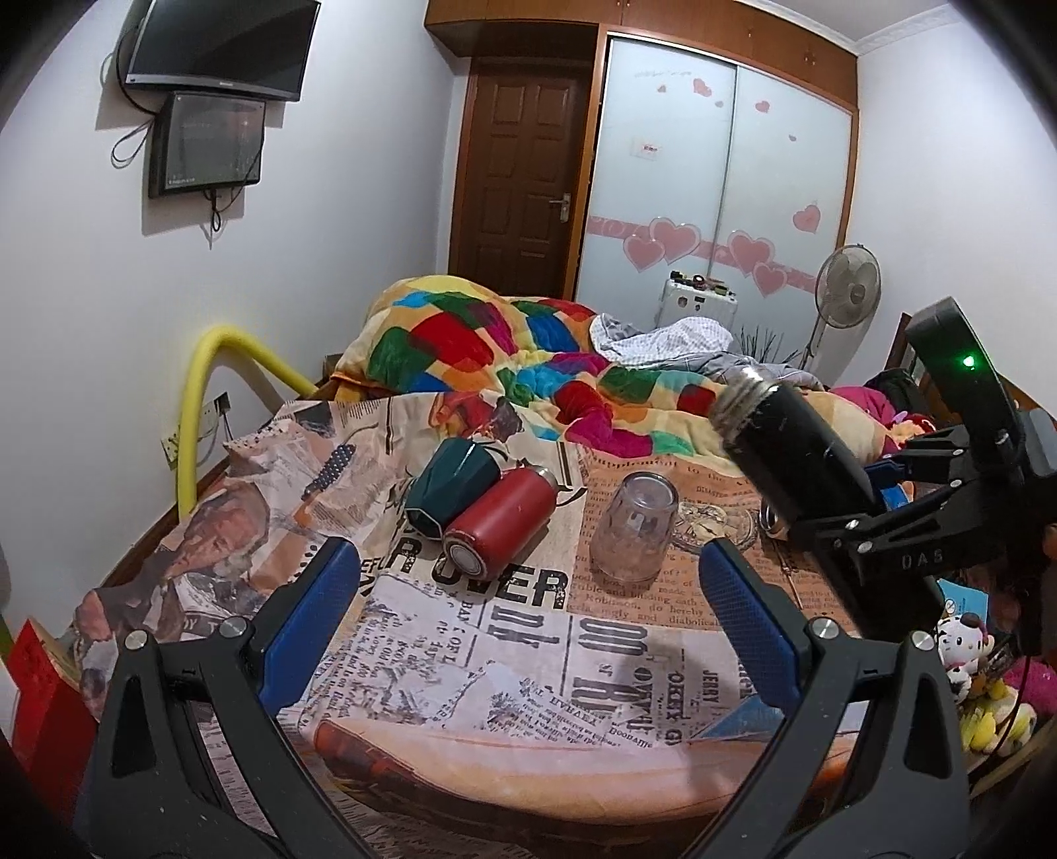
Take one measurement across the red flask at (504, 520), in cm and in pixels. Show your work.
Real span ≈ 6.8 cm
Edges: (479, 496), (532, 548)
Span in the image = √((532 - 479)² + (548 - 496)²) = 74 px
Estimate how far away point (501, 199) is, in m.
2.47
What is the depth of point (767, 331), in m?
1.98
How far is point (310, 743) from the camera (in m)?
0.19
